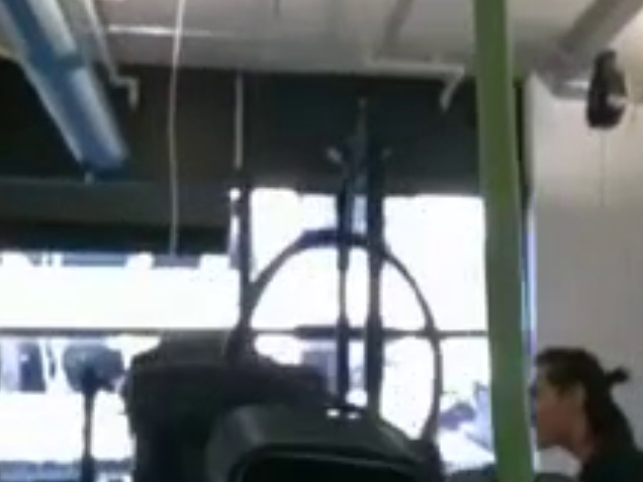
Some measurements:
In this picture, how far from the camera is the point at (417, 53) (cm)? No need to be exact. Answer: The depth is 471cm.
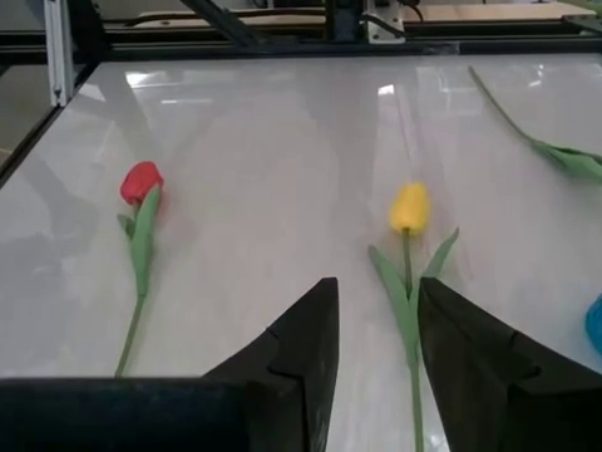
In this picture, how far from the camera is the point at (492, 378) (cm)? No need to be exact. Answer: The depth is 6cm.
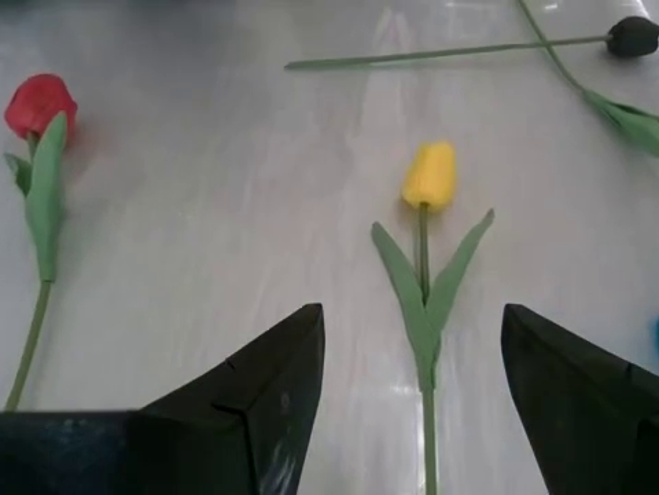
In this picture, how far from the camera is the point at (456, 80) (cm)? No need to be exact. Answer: The depth is 36cm.
